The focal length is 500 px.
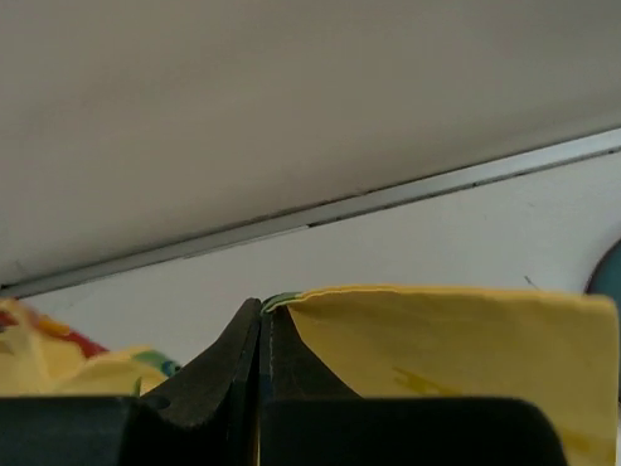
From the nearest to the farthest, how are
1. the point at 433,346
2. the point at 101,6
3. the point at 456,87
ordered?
the point at 433,346 → the point at 101,6 → the point at 456,87

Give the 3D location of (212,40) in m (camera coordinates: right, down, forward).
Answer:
(-0.084, -0.163, 0.421)

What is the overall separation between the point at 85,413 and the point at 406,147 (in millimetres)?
549

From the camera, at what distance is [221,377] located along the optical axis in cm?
8.6

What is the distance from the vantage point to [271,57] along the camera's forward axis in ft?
1.445

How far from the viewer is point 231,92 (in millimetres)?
473

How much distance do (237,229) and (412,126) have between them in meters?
0.276

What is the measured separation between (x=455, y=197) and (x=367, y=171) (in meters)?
0.103

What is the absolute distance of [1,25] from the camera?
394mm

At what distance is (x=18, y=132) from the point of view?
0.502 metres

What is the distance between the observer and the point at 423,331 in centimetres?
15.7

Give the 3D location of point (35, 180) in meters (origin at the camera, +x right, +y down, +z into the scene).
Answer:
(-0.326, -0.062, 0.574)

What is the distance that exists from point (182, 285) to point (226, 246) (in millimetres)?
81

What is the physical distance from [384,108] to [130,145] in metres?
0.271

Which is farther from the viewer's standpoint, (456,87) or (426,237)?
(426,237)

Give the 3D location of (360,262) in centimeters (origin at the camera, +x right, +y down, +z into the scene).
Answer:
(5.8, 3.4, 58.1)

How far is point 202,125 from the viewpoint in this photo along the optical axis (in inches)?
20.01

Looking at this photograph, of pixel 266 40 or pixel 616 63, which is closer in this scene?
pixel 266 40

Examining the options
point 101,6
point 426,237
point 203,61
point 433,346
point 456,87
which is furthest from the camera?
point 426,237

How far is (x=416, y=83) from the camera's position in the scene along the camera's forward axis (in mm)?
477

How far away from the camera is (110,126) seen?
1.648 ft

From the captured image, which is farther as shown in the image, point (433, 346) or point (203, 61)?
point (203, 61)

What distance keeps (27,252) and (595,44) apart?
0.752 metres
